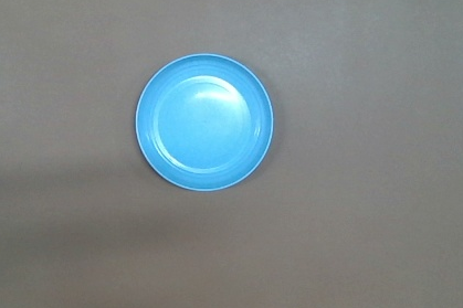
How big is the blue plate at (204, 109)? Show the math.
Actual size ≈ 19.6 cm
Edge pixels: (204, 54), (204, 190)
Size in the image = 190 - 54 = 136 px
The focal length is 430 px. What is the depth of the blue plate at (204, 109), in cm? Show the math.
Distance = focal length × actual size / size in the image = 430 × 19.6 / 136 = 62.0 cm
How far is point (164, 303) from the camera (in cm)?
68.3
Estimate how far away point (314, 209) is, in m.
0.651
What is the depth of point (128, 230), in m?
0.667
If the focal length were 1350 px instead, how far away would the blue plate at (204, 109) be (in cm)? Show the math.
Distance = focal length × actual size / size in the image = 1350 × 19.6 / 136 = 194.6 cm
